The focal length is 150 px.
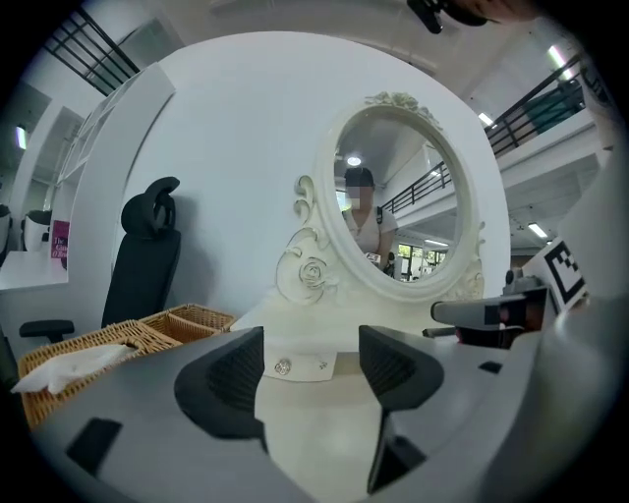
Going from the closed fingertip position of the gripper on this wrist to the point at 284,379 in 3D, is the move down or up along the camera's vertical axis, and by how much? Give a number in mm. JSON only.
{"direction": "down", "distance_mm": 170}

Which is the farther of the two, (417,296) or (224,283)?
(224,283)

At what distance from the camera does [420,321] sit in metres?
0.327

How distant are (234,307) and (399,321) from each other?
0.448m

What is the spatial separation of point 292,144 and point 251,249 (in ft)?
1.076

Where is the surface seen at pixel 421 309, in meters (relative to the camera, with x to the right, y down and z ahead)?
(0.286, 0.153, 0.330)

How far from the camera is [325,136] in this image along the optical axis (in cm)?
34.1

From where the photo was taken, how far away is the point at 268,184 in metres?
0.384

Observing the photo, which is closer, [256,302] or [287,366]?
[287,366]

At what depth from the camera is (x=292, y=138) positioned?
38.3 centimetres

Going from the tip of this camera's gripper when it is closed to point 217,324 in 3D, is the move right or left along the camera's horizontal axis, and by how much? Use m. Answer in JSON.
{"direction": "left", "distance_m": 0.201}

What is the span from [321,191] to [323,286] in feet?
0.736

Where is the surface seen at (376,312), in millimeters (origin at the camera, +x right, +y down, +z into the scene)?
(156, 150, 336)

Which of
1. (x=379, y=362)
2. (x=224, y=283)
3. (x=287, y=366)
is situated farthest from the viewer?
(x=224, y=283)

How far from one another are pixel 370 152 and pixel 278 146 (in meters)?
0.281

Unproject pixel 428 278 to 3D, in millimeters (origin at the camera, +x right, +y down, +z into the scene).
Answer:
(324, 74, 353)

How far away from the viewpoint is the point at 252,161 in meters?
0.387

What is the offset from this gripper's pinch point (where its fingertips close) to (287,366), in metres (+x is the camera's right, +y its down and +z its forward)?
(-0.052, 0.140, 0.102)

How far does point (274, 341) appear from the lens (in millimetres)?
205

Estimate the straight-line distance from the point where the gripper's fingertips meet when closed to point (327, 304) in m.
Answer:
0.241

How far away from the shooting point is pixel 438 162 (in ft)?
1.301

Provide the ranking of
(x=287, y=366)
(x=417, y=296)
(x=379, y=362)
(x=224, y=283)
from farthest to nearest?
1. (x=224, y=283)
2. (x=417, y=296)
3. (x=287, y=366)
4. (x=379, y=362)

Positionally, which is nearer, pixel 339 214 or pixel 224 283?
pixel 339 214

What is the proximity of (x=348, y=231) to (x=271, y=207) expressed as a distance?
0.693 ft

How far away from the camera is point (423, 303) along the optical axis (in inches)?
12.97

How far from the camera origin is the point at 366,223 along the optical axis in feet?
1.249

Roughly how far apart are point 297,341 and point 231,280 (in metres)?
0.270
